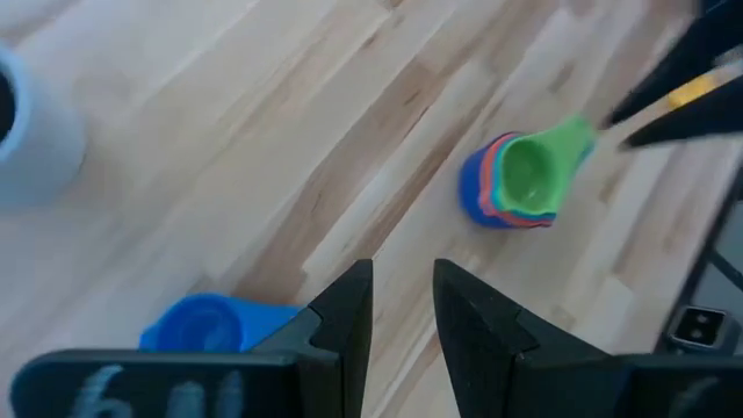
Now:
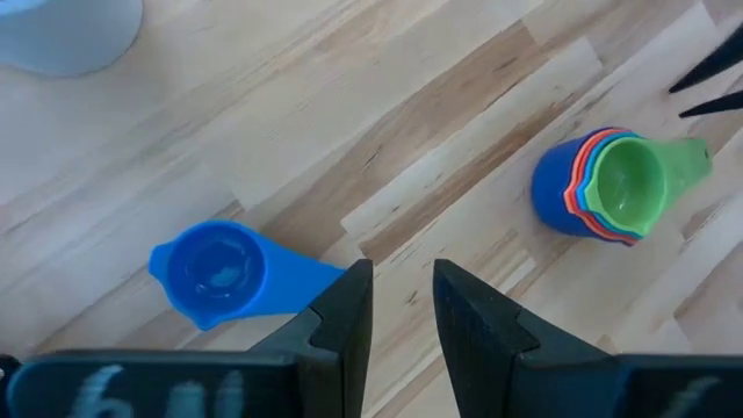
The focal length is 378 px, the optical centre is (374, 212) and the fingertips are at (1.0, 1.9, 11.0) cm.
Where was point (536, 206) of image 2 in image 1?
[468, 209]
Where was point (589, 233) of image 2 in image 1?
[512, 227]
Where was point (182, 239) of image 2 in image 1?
[166, 319]
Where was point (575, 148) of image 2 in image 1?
[481, 157]
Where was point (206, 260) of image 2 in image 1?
[191, 331]
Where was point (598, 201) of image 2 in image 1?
[510, 198]
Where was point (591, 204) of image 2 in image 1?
[505, 203]
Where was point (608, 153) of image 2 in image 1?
[506, 156]
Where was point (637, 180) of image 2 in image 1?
[540, 168]
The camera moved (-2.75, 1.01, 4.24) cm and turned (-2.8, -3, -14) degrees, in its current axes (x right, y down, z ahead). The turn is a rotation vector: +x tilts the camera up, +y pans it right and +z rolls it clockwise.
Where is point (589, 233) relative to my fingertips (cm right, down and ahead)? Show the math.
Match in image 1: (512, 227)
Lens distortion: small
Corrected for the turn = (512, 227) rotated by (2.8, 3, 14) degrees = (529, 245)
Disparity in x = 529 − 589 = -60 px
Pixels from centre = 529 − 374 = 155 px
Depth = (focal length × move right − pixels from centre × move ahead) ÷ disparity = (378 × (-2.75) − 155 × 4.24) ÷ (-60) = (-1039.5 − 657.2) ÷ (-60) = -1696.7 ÷ (-60) = 28.3 cm
Right of the camera ≈ 16.3 cm
Down from the camera ≈ 1.7 cm
Offset = (right, down, depth) − fingertips = (16.3, 1.7, 28.3) − (1.0, 1.9, 11.0) = (15.3, -0.2, 17.3) cm
Between the fingers? no
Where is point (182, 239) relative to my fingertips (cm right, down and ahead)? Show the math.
Match in image 1: (166, 319)
Lens distortion: small
Corrected for the turn = (166, 319) rotated by (2.8, 3, 14) degrees = (176, 248)
Disparity in y = 248 − 239 = 9 px, too small to triangulate
Depth ≈ 21.9 cm
Right of the camera = (x − centre x) × depth ÷ focal length = (182 − 374) × 21.9 ÷ 378 = -11.1 cm
Down from the camera = (y − centre y) × depth ÷ focal length = (239 − 212) × 21.9 ÷ 378 = 1.6 cm
Offset = (right, down, depth) − fingertips = (-11.1, 1.6, 21.9) − (1.0, 1.9, 11.0) = (-12.1, -0.3, 10.9) cm
Between the fingers? no
